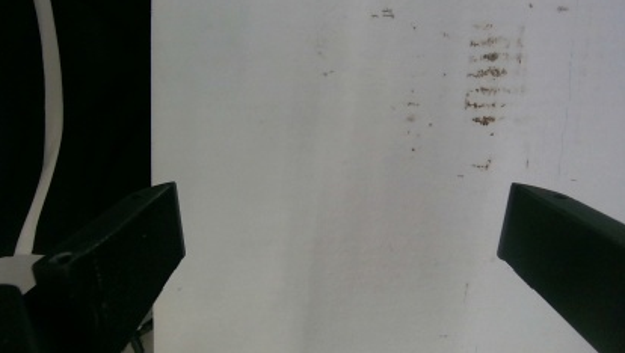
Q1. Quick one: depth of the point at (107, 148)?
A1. Looks like 310 mm.

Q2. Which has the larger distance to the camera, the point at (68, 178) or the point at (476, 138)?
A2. The point at (68, 178) sits farther back.

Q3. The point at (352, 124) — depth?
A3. Somewhere near 233 mm.

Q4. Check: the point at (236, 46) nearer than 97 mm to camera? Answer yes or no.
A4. No

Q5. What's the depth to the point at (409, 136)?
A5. It's about 236 mm away.

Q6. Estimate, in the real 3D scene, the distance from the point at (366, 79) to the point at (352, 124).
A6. Best guess: 33 mm.

